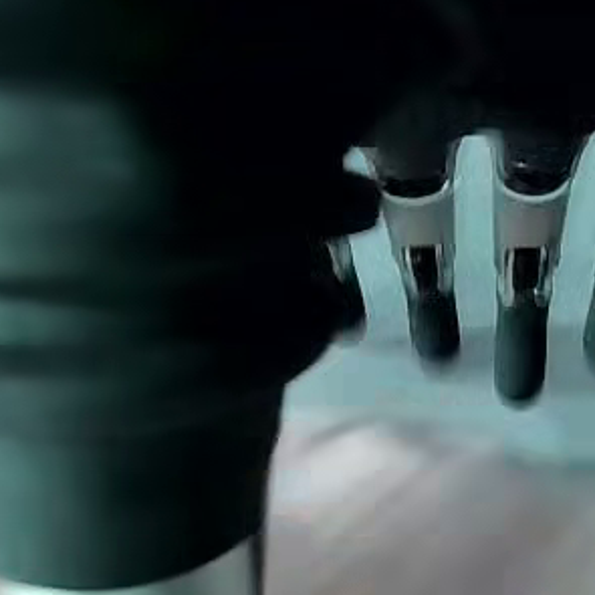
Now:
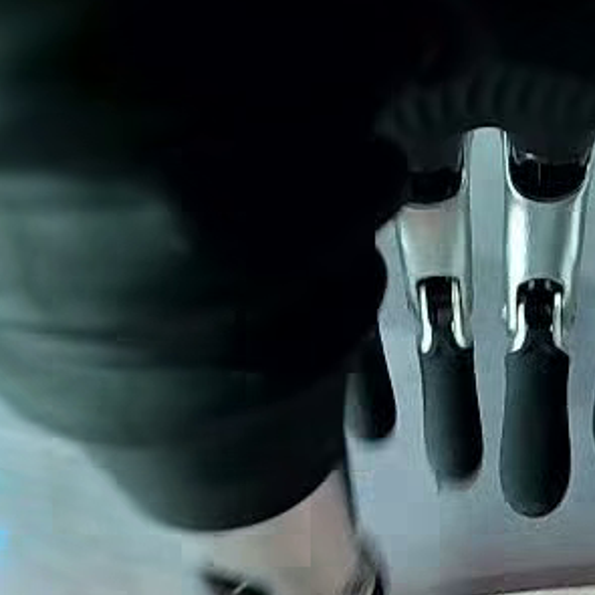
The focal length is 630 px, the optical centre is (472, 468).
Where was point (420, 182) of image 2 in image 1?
on the gripper
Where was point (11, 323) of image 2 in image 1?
on the gripper
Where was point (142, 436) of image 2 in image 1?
on the gripper
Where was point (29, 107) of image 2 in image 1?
on the gripper
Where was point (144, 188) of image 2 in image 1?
on the gripper
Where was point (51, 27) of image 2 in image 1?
on the gripper
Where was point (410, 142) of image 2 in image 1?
on the gripper
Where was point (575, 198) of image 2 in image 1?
on the gripper
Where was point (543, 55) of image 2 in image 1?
on the gripper
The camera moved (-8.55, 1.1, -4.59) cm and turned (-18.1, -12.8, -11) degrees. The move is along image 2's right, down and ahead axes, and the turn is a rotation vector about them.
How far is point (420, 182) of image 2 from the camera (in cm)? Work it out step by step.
Same point in image 1: it moves with the camera, so can't triangulate
Depth by eye ≈ 9.9 cm
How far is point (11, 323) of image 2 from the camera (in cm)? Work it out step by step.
Same point in image 1: it moves with the camera, so can't triangulate
Depth by eye ≈ 5.6 cm
